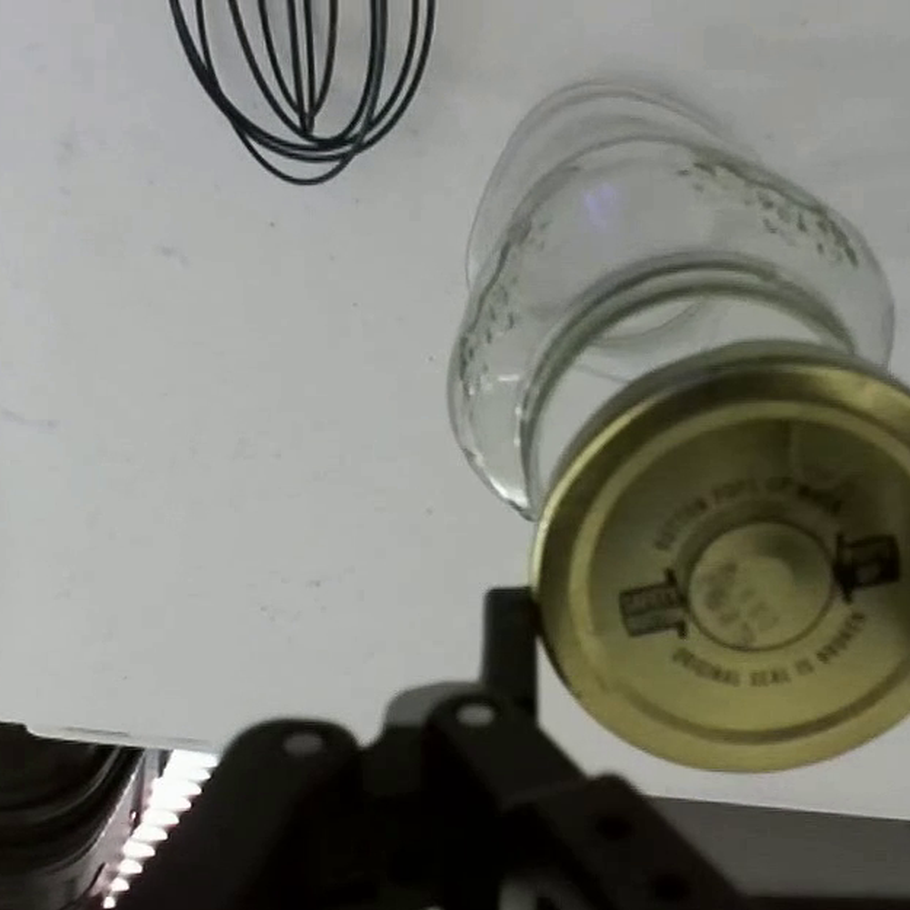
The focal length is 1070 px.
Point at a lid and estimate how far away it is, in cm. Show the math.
Location: (765, 536)
Endpoints: (670, 759), (851, 358)
Span in the image = √((851 - 670)² + (759 - 358)²) = 440 px
Actual span ≈ 6.4 cm
Depth = focal length × actual span / span in the image = 1070 × 6.4 / 440 = 15.6 cm
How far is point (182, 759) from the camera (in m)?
1.00
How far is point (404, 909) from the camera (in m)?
0.12
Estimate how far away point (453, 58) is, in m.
0.30
